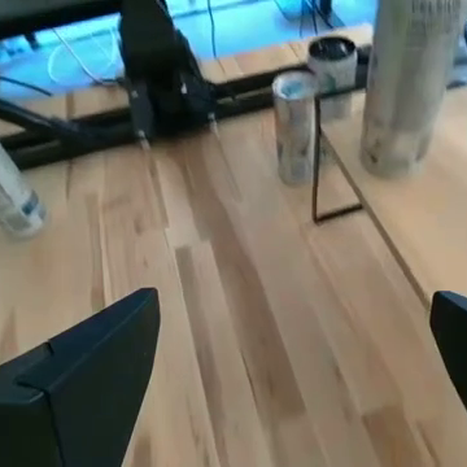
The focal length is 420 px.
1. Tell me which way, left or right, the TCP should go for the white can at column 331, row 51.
right
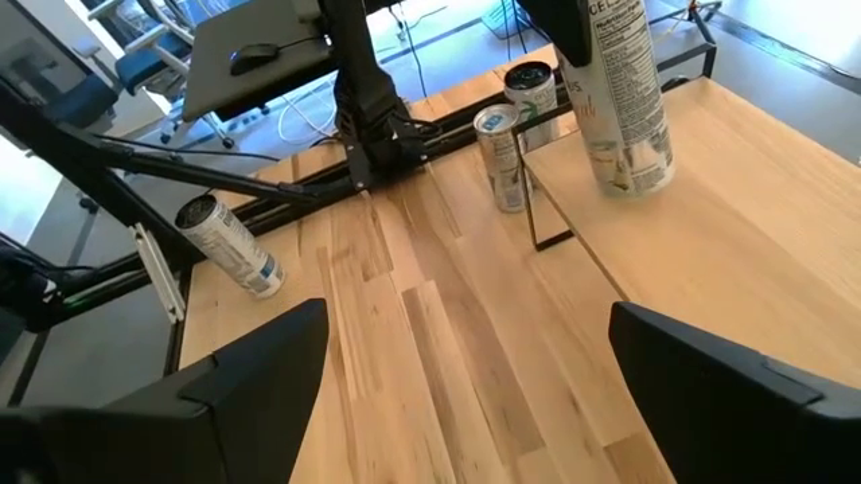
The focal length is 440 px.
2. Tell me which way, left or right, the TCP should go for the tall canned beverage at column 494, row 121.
right
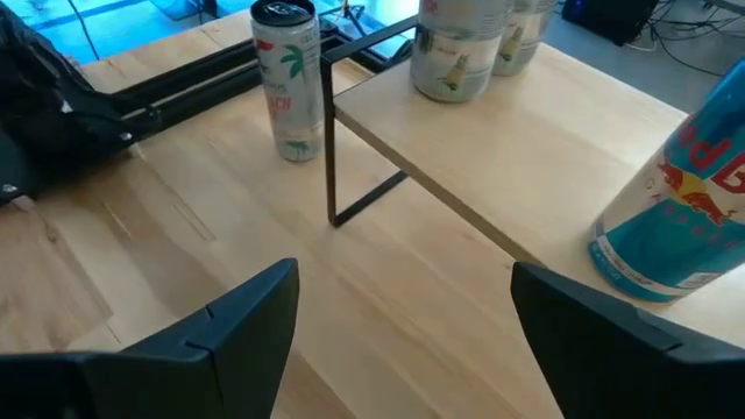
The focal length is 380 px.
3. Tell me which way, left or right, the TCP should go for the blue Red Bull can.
right
